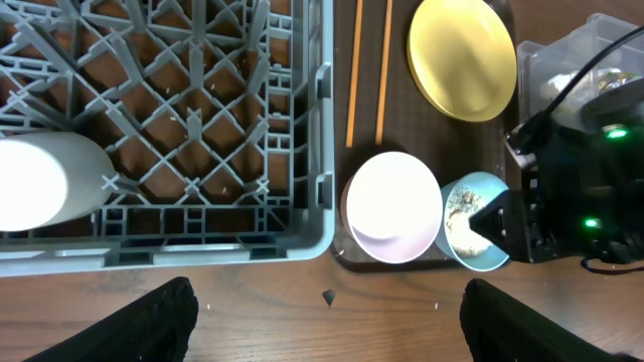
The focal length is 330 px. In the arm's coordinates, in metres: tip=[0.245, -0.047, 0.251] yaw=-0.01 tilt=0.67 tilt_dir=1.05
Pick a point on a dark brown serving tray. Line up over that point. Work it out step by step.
Dark brown serving tray: pixel (457, 146)
Going straight down, the gripper lands at: (242, 247)
Error right in the picture ≈ 0.293 m
Error up in the picture ≈ 0.125 m
Picture right, in the arm's axes = (cos(yaw), sin(yaw)) = (cos(-0.01), sin(-0.01)) = (1.000, -0.010)
Picture up, in the arm's axes = (-sin(yaw), cos(yaw)) = (0.010, 1.000)
Move = error right * picture right + error up * picture up = 0.293 * (1.000, -0.010) + 0.125 * (0.010, 1.000) = (0.294, 0.122) m
Target = tip + move = (0.245, -0.047) + (0.294, 0.122) = (0.539, 0.075) m
Distance to move = sqrt(0.294^2 + 0.122^2) = 0.318 m
Lined up before moving (within 0.02 m)? 0.318 >= 0.02, so no
